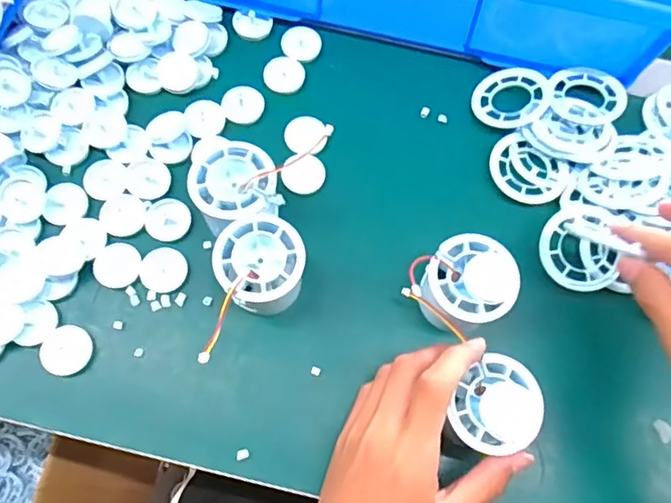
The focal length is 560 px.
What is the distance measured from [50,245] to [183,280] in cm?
9.4

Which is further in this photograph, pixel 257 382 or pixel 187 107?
pixel 187 107

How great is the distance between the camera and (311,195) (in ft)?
1.36

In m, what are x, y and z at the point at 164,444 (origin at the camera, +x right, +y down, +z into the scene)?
(-0.111, 0.125, 0.364)

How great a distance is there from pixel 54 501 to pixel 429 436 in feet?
1.74

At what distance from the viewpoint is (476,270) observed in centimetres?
35.0

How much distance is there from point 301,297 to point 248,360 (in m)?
0.06

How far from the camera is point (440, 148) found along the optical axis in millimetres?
431

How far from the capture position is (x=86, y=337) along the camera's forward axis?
37.8 centimetres

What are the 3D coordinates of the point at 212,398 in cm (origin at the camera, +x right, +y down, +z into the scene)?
(-8.1, 9.8, 37.3)

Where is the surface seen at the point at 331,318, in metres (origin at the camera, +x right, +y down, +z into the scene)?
(-0.002, 0.046, 0.384)

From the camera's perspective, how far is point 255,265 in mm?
353

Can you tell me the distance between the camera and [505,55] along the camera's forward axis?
1.470 ft

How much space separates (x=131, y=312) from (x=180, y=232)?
0.07 metres

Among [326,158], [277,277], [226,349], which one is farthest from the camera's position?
[326,158]

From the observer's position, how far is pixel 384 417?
31.7 centimetres

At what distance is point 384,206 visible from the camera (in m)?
0.42

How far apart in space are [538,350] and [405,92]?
22.2 centimetres

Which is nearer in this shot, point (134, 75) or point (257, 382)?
point (257, 382)

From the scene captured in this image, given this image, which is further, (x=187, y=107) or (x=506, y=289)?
(x=187, y=107)

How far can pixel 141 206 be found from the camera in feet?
1.32

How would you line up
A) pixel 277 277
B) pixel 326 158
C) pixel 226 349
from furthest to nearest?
pixel 326 158
pixel 226 349
pixel 277 277

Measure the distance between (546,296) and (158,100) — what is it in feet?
1.06
